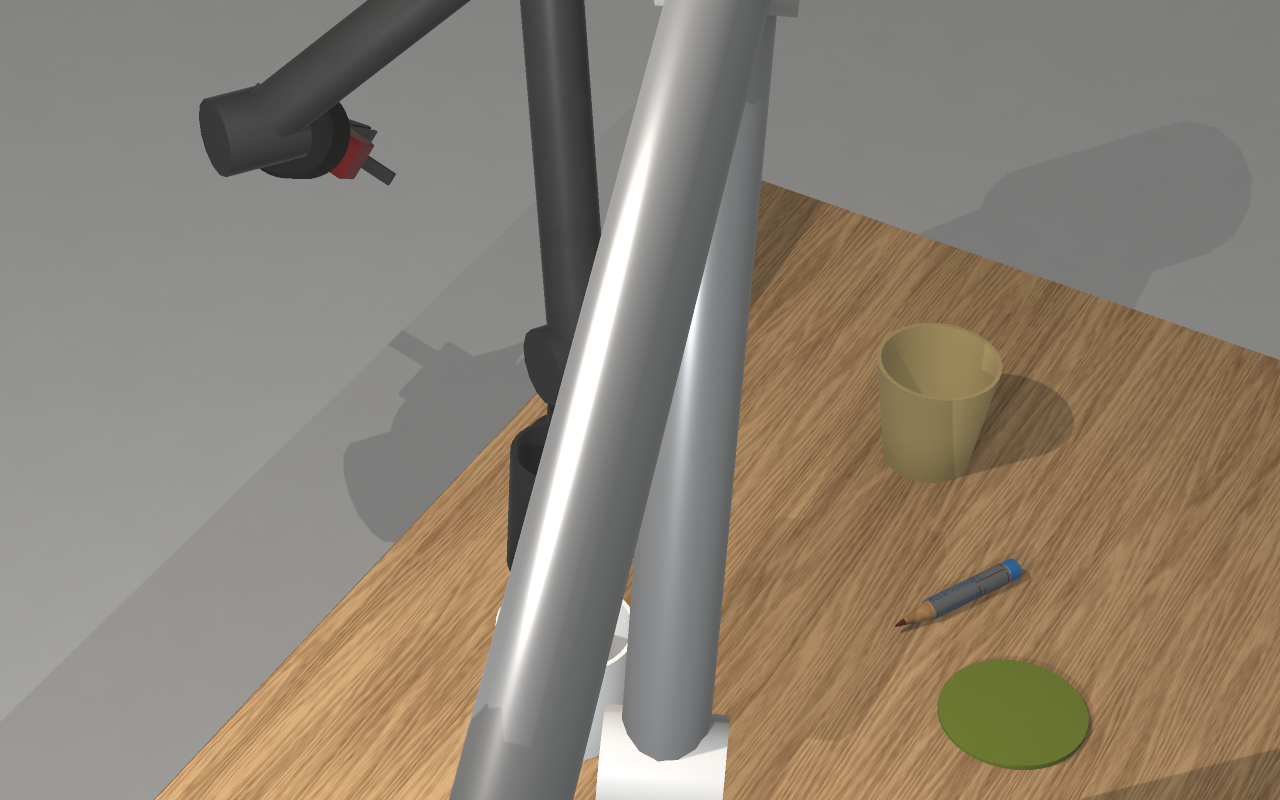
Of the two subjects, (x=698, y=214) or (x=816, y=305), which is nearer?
(x=698, y=214)

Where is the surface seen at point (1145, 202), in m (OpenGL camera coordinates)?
(0.599, 0.234, -3.598)

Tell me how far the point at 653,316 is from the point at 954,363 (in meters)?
0.837

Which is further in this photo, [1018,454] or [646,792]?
[1018,454]

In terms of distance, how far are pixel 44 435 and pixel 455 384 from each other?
1.433 ft

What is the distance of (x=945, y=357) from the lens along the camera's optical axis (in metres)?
2.198

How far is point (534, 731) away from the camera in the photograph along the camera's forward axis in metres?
1.282

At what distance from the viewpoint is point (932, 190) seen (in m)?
3.594

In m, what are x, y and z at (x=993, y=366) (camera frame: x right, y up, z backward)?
(0.252, 0.024, -2.165)

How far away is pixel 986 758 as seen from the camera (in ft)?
6.446

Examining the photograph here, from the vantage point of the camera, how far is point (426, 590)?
206.8 cm

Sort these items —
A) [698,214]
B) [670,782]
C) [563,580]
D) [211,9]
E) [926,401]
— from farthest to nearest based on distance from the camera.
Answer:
1. [211,9]
2. [926,401]
3. [670,782]
4. [698,214]
5. [563,580]

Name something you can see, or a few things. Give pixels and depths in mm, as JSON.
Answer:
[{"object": "cup", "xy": [934, 398], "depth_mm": 2120}, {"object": "marker", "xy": [964, 592], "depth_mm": 2074}]

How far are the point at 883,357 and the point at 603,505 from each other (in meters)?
0.852

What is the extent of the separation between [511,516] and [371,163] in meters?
0.314

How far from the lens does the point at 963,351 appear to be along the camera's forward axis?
7.184 ft

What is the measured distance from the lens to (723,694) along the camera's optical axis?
200.4 centimetres

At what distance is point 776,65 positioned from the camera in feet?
12.436
